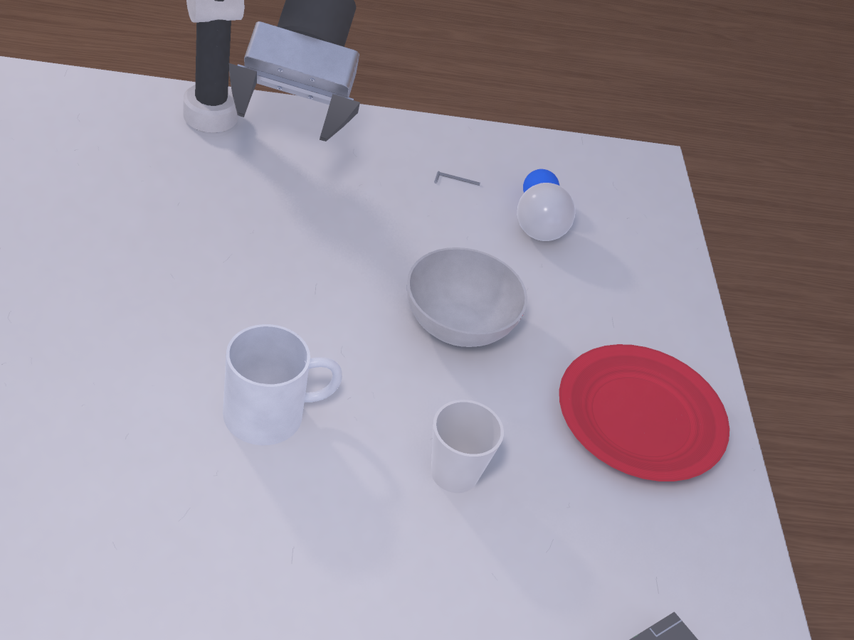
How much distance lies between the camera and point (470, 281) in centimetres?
131.8

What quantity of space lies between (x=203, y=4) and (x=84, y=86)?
0.253 m

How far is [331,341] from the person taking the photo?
1242 mm

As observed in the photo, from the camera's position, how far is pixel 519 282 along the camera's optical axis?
1.280 m

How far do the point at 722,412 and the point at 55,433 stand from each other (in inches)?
27.68

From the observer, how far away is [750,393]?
222.4 centimetres

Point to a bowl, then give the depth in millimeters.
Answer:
(465, 296), 1318 millimeters

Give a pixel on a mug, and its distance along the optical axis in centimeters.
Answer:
[270, 364], 115.9 centimeters

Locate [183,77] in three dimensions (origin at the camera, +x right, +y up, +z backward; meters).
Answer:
(-0.569, 0.567, -2.633)

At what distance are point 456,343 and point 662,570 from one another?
1.059 feet

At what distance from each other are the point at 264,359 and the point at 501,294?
0.303m

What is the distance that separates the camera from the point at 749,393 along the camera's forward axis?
2224mm

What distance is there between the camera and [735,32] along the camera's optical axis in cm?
321.0

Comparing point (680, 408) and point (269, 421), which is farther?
point (680, 408)

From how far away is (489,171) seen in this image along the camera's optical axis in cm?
150.0

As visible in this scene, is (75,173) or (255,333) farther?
(75,173)

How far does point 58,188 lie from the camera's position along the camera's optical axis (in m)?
1.339

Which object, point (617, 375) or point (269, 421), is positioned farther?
point (617, 375)

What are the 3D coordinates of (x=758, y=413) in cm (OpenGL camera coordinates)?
(64.4, -18.2, -219.0)
